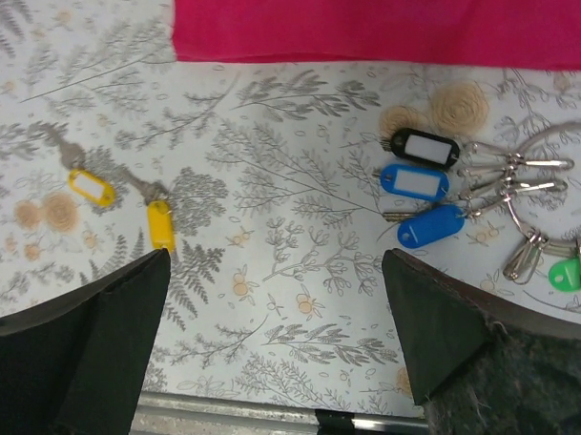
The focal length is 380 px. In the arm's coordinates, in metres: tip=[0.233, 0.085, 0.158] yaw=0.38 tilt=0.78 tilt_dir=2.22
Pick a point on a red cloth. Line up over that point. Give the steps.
Red cloth: at (520, 22)
Where the gripper would land: (328, 209)
Offset right in the image ≈ 0.121 m
Offset up in the image ≈ 0.124 m
Image right, in the arm's axes = (cos(yaw), sin(yaw)) = (cos(0.38), sin(0.38)) = (0.929, 0.371)
Image up, in the arm's axes = (-sin(yaw), cos(yaw)) = (-0.371, 0.929)
Move = offset right × image right + offset up × image up = 0.121 × (0.929, 0.371) + 0.124 × (-0.371, 0.929) = (0.066, 0.160) m
New position = tip + move = (0.233, 0.085) + (0.066, 0.160) = (0.299, 0.245) m
Length of the move = √(0.066² + 0.160²) = 0.173 m
Lined up before the move (within 0.02 m)? 0.173 ≥ 0.02, so no
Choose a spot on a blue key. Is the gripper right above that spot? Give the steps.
Blue key: at (400, 179)
Where the gripper would land: (328, 209)
Offset right in the image ≈ 0.053 m
Offset up in the image ≈ 0.024 m
Image right, in the arm's axes = (cos(yaw), sin(yaw)) = (cos(0.38), sin(0.38)) = (0.929, 0.371)
Image up, in the arm's axes = (-sin(yaw), cos(yaw)) = (-0.371, 0.929)
Move = offset right × image right + offset up × image up = 0.053 × (0.929, 0.371) + 0.024 × (-0.371, 0.929) = (0.040, 0.042) m
New position = tip + move = (0.233, 0.085) + (0.040, 0.042) = (0.273, 0.127) m
Length of the move = √(0.040² + 0.042²) = 0.058 m
Lined up (within 0.02 m)? 0.058 ≥ 0.02, so no
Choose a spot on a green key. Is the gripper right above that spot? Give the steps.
Green key: at (565, 273)
Where the gripper would land: (328, 209)
Offset right in the image ≈ 0.168 m
Offset up in the image ≈ -0.040 m
Image right, in the arm's axes = (cos(yaw), sin(yaw)) = (cos(0.38), sin(0.38)) = (0.929, 0.371)
Image up, in the arm's axes = (-sin(yaw), cos(yaw)) = (-0.371, 0.929)
Move = offset right × image right + offset up × image up = 0.168 × (0.929, 0.371) + (-0.040) × (-0.371, 0.929) = (0.171, 0.025) m
New position = tip + move = (0.233, 0.085) + (0.171, 0.025) = (0.404, 0.110) m
Length of the move = √(0.171² + 0.025²) = 0.173 m
Lined up (within 0.02 m)? 0.173 ≥ 0.02, so no
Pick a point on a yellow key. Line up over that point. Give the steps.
Yellow key: at (83, 182)
Where the gripper would land: (328, 209)
Offset right in the image ≈ -0.224 m
Offset up in the image ≈ 0.018 m
Image right, in the arm's axes = (cos(yaw), sin(yaw)) = (cos(0.38), sin(0.38)) = (0.929, 0.371)
Image up, in the arm's axes = (-sin(yaw), cos(yaw)) = (-0.371, 0.929)
Move = offset right × image right + offset up × image up = -0.224 × (0.929, 0.371) + 0.018 × (-0.371, 0.929) = (-0.215, -0.066) m
New position = tip + move = (0.233, 0.085) + (-0.215, -0.066) = (0.018, 0.019) m
Length of the move = √((-0.215)² + (-0.066)²) = 0.225 m
Lined up before the move (within 0.02 m)? 0.225 ≥ 0.02, so no
